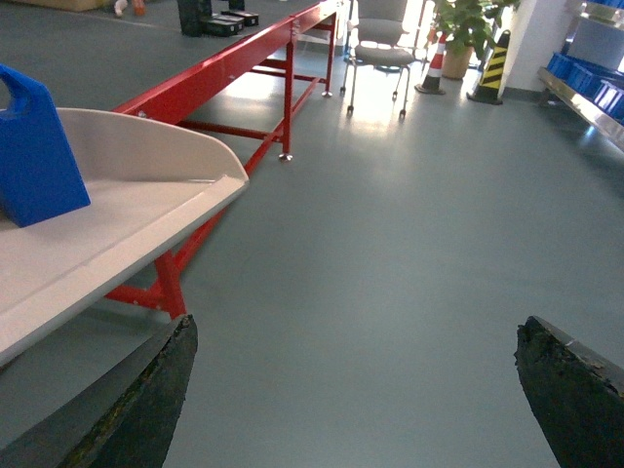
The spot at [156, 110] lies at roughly 36.7 inches from the camera.
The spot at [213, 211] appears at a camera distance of 10.5 inches.
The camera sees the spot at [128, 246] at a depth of 8.6 inches.
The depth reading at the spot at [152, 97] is 36.0 inches.
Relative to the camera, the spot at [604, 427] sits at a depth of 2.8 inches.
